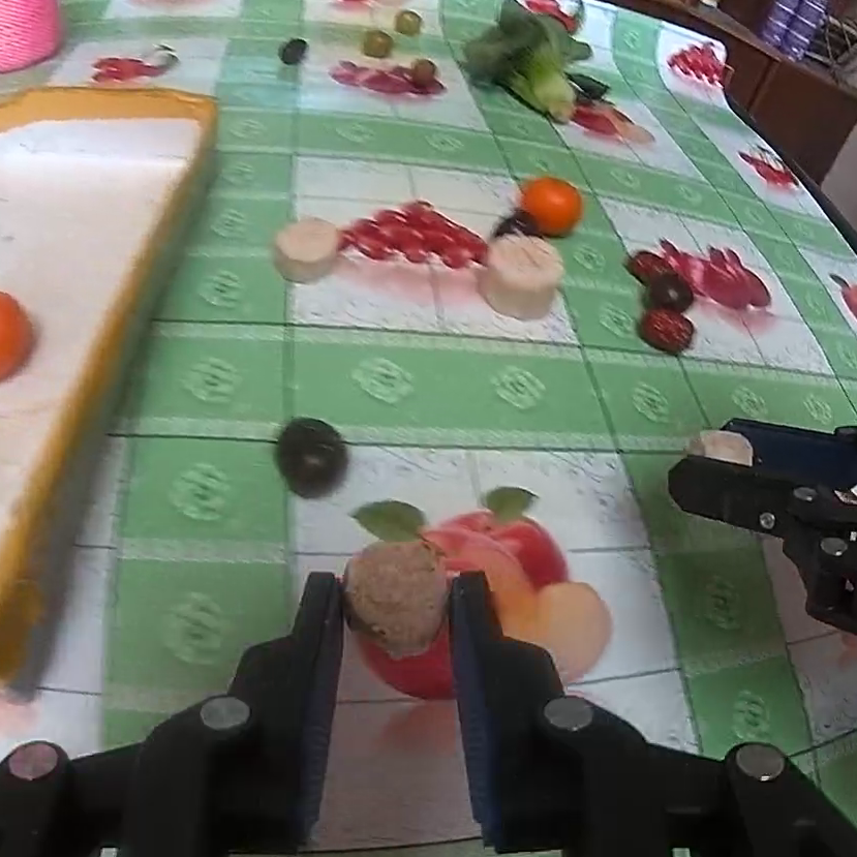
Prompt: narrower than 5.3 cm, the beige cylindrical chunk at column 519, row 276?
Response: Yes

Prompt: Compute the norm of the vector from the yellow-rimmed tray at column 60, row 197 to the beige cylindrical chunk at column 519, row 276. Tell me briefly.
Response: Around 23.8 cm.

